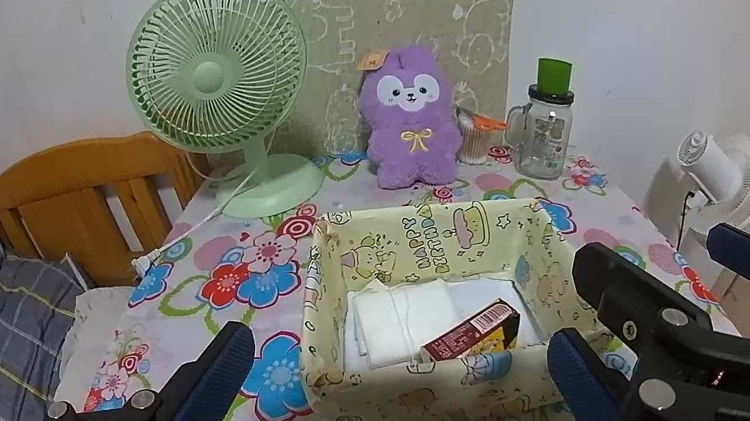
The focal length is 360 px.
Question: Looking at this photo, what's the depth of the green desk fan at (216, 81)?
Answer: That's 0.315 meters.

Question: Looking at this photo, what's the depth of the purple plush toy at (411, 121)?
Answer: That's 0.483 meters.

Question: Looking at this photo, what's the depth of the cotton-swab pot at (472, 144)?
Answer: That's 0.559 meters.

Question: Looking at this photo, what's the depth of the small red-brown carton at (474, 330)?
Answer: That's 0.239 meters.

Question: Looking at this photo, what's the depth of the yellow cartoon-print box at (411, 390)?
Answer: That's 0.173 meters.

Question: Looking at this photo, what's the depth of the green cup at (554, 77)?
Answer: That's 0.449 meters.

